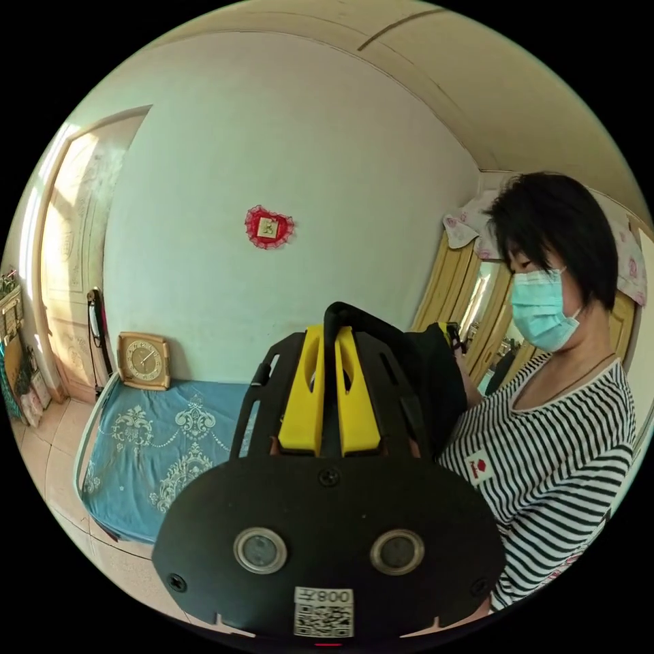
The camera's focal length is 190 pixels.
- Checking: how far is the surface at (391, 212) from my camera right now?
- 1.30 meters
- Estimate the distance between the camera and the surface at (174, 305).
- 0.99 meters
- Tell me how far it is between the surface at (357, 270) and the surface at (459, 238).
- 1.03 meters
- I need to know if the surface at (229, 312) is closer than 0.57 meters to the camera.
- no
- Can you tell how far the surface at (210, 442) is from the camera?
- 0.81 meters
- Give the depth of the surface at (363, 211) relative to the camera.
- 1.23 meters
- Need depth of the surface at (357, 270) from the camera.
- 1.43 meters
